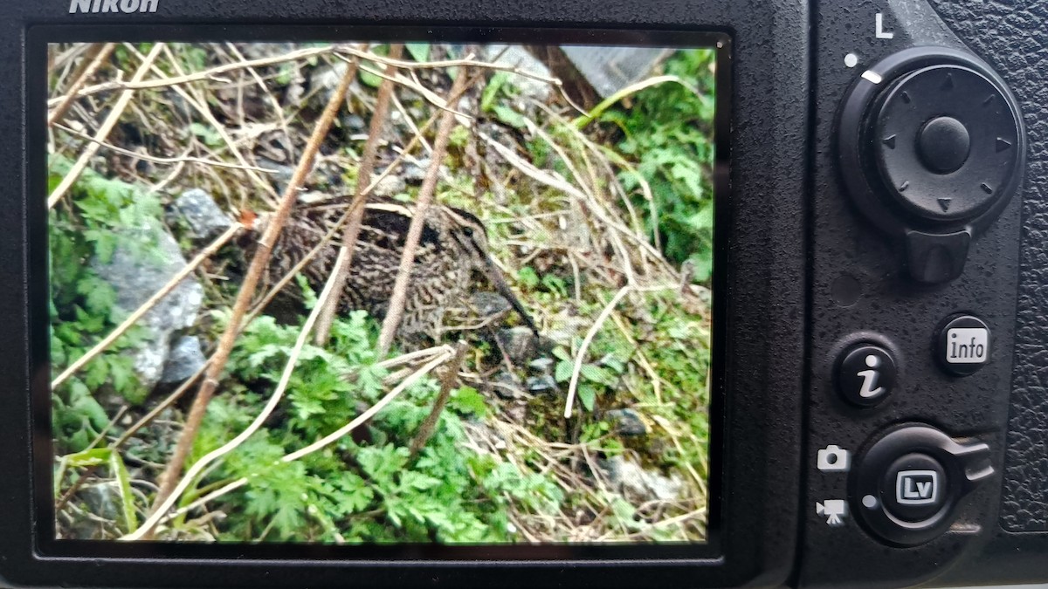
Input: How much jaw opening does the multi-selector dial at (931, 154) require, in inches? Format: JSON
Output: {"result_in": 0.7}
